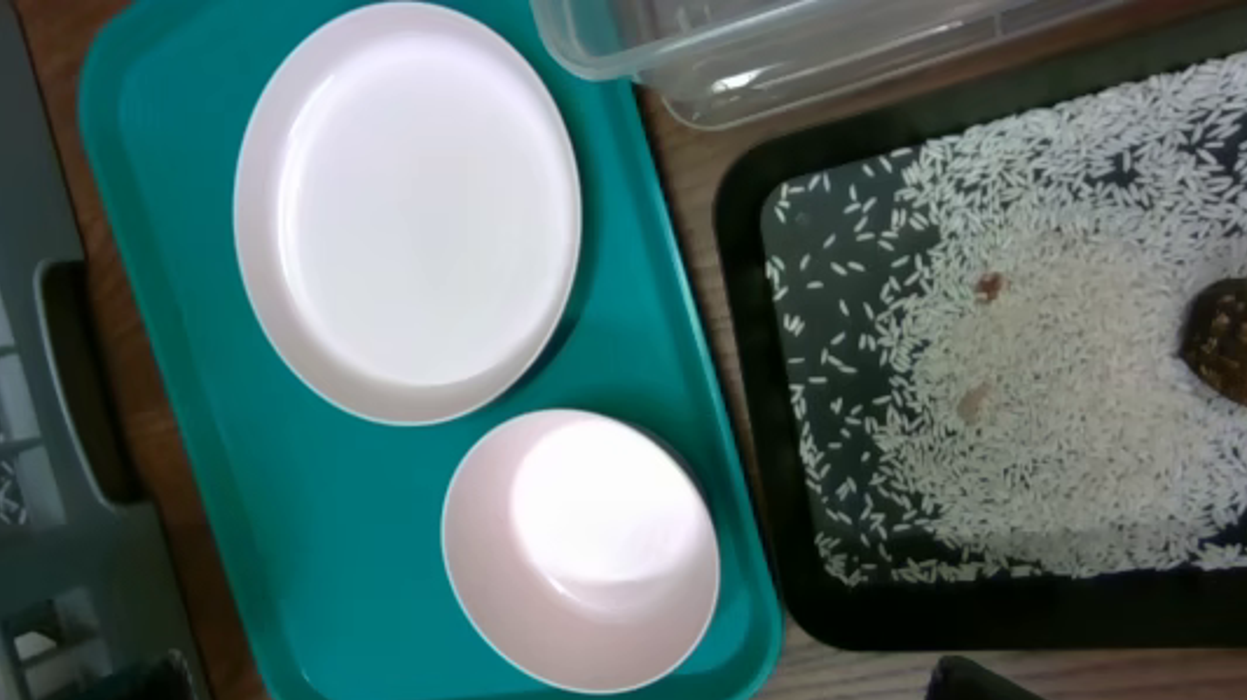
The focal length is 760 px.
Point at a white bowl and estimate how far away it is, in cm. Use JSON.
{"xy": [579, 539], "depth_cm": 35.6}
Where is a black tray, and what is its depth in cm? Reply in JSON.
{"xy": [1182, 607], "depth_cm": 26.1}
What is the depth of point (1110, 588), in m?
0.273
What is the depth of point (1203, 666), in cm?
26.8
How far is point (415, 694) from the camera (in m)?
0.417
